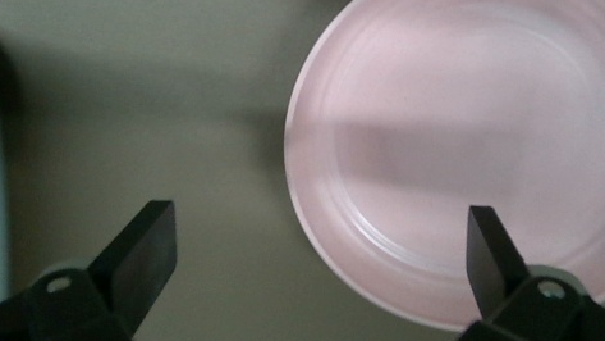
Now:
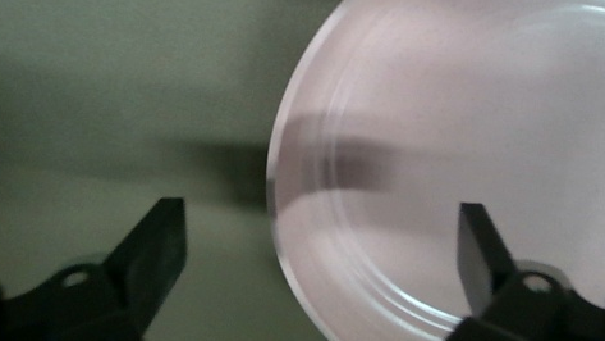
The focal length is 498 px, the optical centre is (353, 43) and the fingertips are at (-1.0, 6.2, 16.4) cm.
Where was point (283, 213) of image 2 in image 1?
[294, 164]
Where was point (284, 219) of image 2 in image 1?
[295, 168]
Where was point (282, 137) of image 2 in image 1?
[294, 112]
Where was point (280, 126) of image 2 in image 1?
[294, 103]
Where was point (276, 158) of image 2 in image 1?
[291, 126]
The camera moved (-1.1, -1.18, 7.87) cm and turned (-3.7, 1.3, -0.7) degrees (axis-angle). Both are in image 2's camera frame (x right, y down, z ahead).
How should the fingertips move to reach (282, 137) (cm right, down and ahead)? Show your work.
In image 1: (294, 112)
Lens distortion: small
Without the rotation = (294, 112) rotated by (3.7, -1.3, 0.7) degrees = (282, 79)
Disparity in y = 79 - 137 = -58 px
Pixels from centre = 79 - 43 = 36 px
Depth = (focal length * move down - pixels from centre * move ahead) / disparity = (498 * (-1.18) - 36 * 7.87) / (-58) = (-587.64 - 283.32) / (-58) = -870.96 / (-58) = 15.0 cm
Right of the camera = (x - centre x) * depth / focal length = (282 - 353) * 15.0 / 498 = -2.1 cm
Down from the camera = (y - centre y) * depth / focal length = (137 - 43) * 15.0 / 498 = 2.8 cm
Offset = (right, down, depth) - fingertips = (-2.1, 2.8, 15.0) - (-1.0, 6.2, 16.4) = (-1.1, -3.4, -1.4) cm
Between the fingers? no
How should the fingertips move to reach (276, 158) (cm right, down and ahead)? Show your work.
In image 1: (291, 126)
Lens distortion: small
Without the rotation = (291, 126) rotated by (3.7, -1.3, 0.7) degrees = (279, 93)
Disparity in y = 93 - 158 = -65 px
Pixels from centre = 93 - 43 = 50 px
Depth = (focal length * move down - pixels from centre * move ahead) / disparity = (498 * (-1.18) - 50 * 7.87) / (-65) = (-587.64 - 393.5) / (-65) = -981.14 / (-65) = 15.1 cm
Right of the camera = (x - centre x) * depth / focal length = (276 - 353) * 15.1 / 498 = -2.3 cm
Down from the camera = (y - centre y) * depth / focal length = (158 - 43) * 15.1 / 498 = 3.5 cm
Offset = (right, down, depth) - fingertips = (-2.3, 3.5, 15.1) - (-1.0, 6.2, 16.4) = (-1.3, -2.7, -1.3) cm
Between the fingers? no
